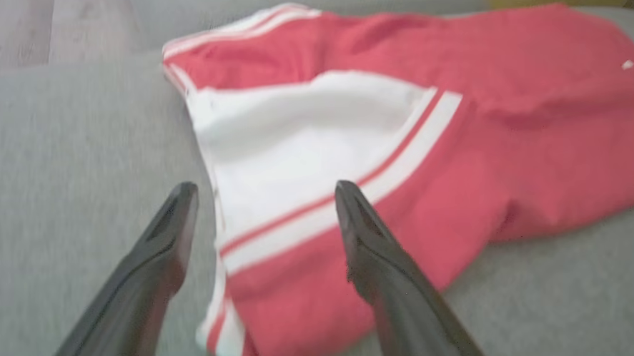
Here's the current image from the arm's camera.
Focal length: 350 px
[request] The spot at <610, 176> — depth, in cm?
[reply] 19.8 centimeters
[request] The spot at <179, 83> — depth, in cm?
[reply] 19.1 centimeters
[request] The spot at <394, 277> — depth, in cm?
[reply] 7.7 centimeters
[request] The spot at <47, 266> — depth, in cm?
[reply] 12.1 centimeters
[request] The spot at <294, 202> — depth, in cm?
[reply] 14.6 centimeters
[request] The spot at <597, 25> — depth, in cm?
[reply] 34.8 centimeters
